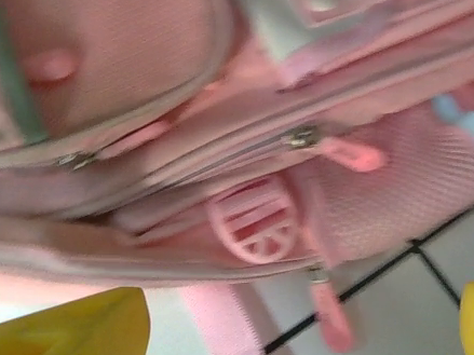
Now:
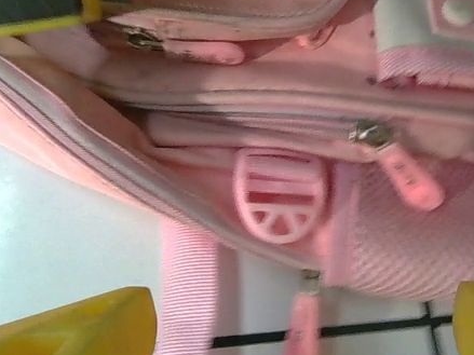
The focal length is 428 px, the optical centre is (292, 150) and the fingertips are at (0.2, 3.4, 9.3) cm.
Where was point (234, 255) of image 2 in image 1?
[250, 286]
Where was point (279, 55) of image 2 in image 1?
[197, 108]
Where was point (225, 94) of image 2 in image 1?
[169, 167]
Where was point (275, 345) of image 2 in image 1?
[312, 331]
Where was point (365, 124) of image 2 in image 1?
[295, 132]
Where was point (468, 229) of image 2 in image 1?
[414, 168]
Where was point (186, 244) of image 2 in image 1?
[205, 298]
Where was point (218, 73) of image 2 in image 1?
[155, 148]
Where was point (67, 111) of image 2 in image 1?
[51, 255]
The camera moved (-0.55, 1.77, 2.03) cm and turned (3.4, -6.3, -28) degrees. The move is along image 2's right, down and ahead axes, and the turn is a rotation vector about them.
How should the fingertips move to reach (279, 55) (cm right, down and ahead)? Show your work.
Match in image 1: (197, 108)
Lens distortion: small
With the camera's turn undone = (197, 108) rotated by (-3.4, 6.3, 28) degrees = (268, 105)
Disparity in y = 105 − 55 = 50 px
Pixels from centre = 105 − 150 = -45 px
Depth = (focal length × move down − pixels from centre × move ahead) / disparity = (428 × 1.77 − (-45) × 2.03) / 50 = (757.56 − (-91.35)) / 50 = 848.91 / 50 = 17.0 cm
Right of the camera = (x − centre x) × depth / focal length = (279 − 292) × 17.0 / 428 = -0.5 cm
Down from the camera = (y − centre y) × depth / focal length = (55 − 150) × 17.0 / 428 = -3.8 cm
From the fingertips = (right, down, depth) − fingertips = (-0.5, -3.8, 17.0) − (0.2, 3.4, 9.3) = (-0.7, -7.2, 7.7) cm
Would the fingertips close on that exact spot? no
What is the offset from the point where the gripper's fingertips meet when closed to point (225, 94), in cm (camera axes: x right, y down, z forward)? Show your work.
Match in image 1: (169, 167)
Lens distortion: small
With the camera's turn undone = (169, 167) rotated by (-3.4, 6.3, 28) degrees = (217, 144)
Disparity in y = 144 − 94 = 50 px
Pixels from centre = 144 − 150 = -6 px
Depth = (focal length × move down − pixels from centre × move ahead) / disparity = (428 × 1.77 − (-6) × 2.03) / 50 = (757.56 − (-12.18)) / 50 = 769.74 / 50 = 15.4 cm
Right of the camera = (x − centre x) × depth / focal length = (225 − 292) × 15.4 / 428 = -2.4 cm
Down from the camera = (y − centre y) × depth / focal length = (94 − 150) × 15.4 / 428 = -2.0 cm
From the fingertips = (right, down, depth) − fingertips = (-2.4, -2.0, 15.4) − (0.2, 3.4, 9.3) = (-2.6, -5.4, 6.1) cm
Would the fingertips close on that exact spot? no
